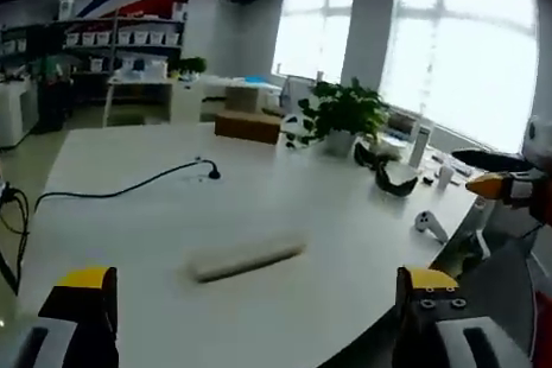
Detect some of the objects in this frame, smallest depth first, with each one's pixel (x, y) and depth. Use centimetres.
- white vr controller: [425, 221], 62.1 cm
- green potted plant: [340, 114], 110.2 cm
- white bottle: [423, 133], 113.4 cm
- brown cardboard box: [265, 128], 113.8 cm
- white storage bin: [102, 38], 427.9 cm
- white storage bin: [140, 37], 464.9 cm

